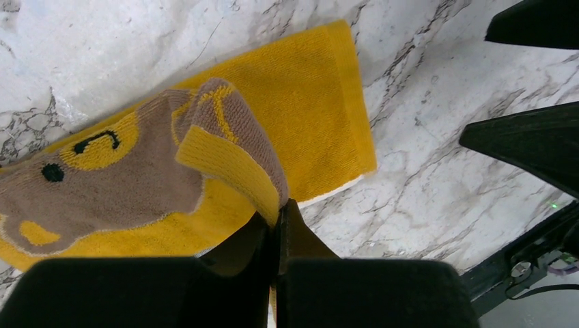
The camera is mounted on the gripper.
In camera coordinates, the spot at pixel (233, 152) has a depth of one hundred twelve millimetres.
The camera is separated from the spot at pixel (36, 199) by one hundred sixty-nine millimetres.
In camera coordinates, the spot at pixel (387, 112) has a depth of two hundred thirty-seven millimetres.
